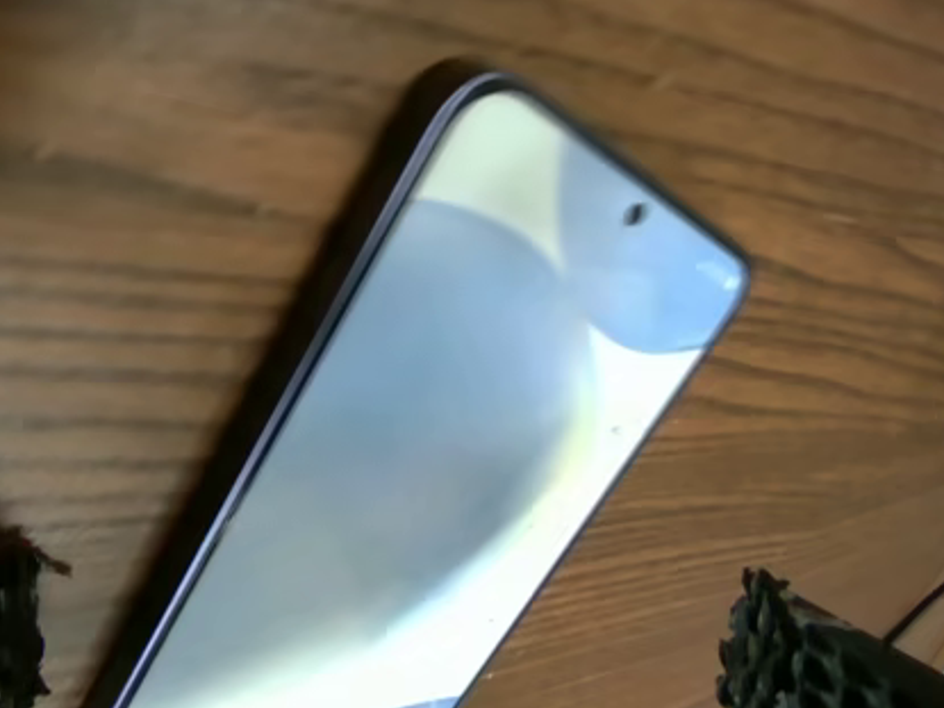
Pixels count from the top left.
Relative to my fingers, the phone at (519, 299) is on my right.
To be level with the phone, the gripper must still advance 3 centimeters.
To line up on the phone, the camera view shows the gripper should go up.
